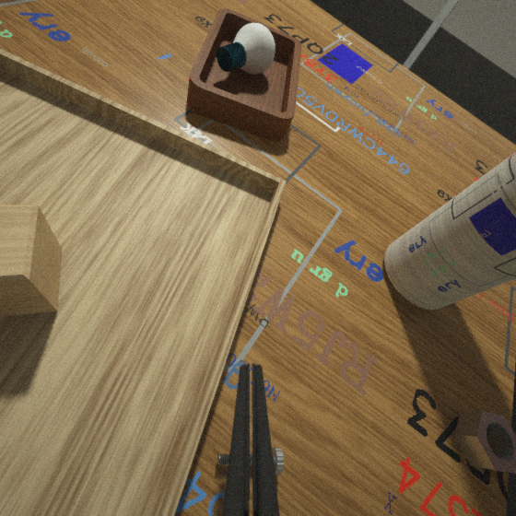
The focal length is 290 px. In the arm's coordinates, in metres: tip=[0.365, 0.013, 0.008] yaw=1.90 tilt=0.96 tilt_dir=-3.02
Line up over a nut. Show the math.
Nut: at (478, 445)
Where the gripper would land, going straight down: (227, 382)
Error right in the image ≈ 0.129 m
Error up in the image ≈ -0.028 m
Image right, in the arm's axes = (cos(yaw), sin(yaw)) = (cos(1.90), sin(1.90)) = (-0.323, 0.946)
Image up, in the arm's axes = (-sin(yaw), cos(yaw)) = (-0.946, -0.323)
Move = error right × image right + error up × image up = 0.129 × (-0.323, 0.946) + (-0.028) × (-0.946, -0.323) = (-0.015, 0.131) m
New position = tip + move = (0.365, 0.013) + (-0.015, 0.131) = (0.350, 0.144) m
Distance to move = √((-0.015)² + 0.131²) = 0.132 m
Lined up before the move (within 0.02 m)? 0.132 ≥ 0.02, so no
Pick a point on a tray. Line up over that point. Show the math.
Tray: at (120, 298)
Where the gripper would land, going straight down: (227, 382)
Error right in the image ≈ -0.052 m
Error up in the image ≈ 0.036 m
Image right, in the arm's axes = (cos(yaw), sin(yaw)) = (cos(1.90), sin(1.90)) = (-0.323, 0.946)
Image up, in the arm's axes = (-sin(yaw), cos(yaw)) = (-0.946, -0.323)
Move = error right × image right + error up × image up = -0.052 × (-0.323, 0.946) + 0.036 × (-0.946, -0.323) = (-0.017, -0.061) m
New position = tip + move = (0.365, 0.013) + (-0.017, -0.061) = (0.348, -0.048) m
Distance to move = √((-0.017)² + (-0.061)²) = 0.063 m
Lined up before the move (within 0.02 m)? 0.063 ≥ 0.02, so no
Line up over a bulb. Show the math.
Bulb: at (248, 50)
Where the gripper would land, going straight down: (227, 382)
Error right in the image ≈ 0.003 m
Error up in the image ≈ 0.237 m
Image right, in the arm's axes = (cos(yaw), sin(yaw)) = (cos(1.90), sin(1.90)) = (-0.323, 0.946)
Image up, in the arm's axes = (-sin(yaw), cos(yaw)) = (-0.946, -0.323)
Move = error right × image right + error up × image up = 0.003 × (-0.323, 0.946) + 0.237 × (-0.946, -0.323) = (-0.225, -0.074) m
New position = tip + move = (0.365, 0.013) + (-0.225, -0.074) = (0.140, -0.061) m
Distance to move = √((-0.225)² + (-0.074)²) = 0.237 m
Lined up before the move (within 0.02 m)? 0.237 ≥ 0.02, so no
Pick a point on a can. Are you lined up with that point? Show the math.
Can: at (460, 244)
Where the gripper would land, going straight down: (227, 382)
Error right in the image ≈ 0.108 m
Error up in the image ≈ 0.061 m
Image right, in the arm's axes = (cos(yaw), sin(yaw)) = (cos(1.90), sin(1.90)) = (-0.323, 0.946)
Image up, in the arm's axes = (-sin(yaw), cos(yaw)) = (-0.946, -0.323)
Move = error right × image right + error up × image up = 0.108 × (-0.323, 0.946) + 0.061 × (-0.946, -0.323) = (-0.093, 0.082) m
New position = tip + move = (0.365, 0.013) + (-0.093, 0.082) = (0.272, 0.095) m
Distance to move = √((-0.093)² + 0.082²) = 0.124 m
Lined up (within 0.02 m)? 0.124 ≥ 0.02, so no
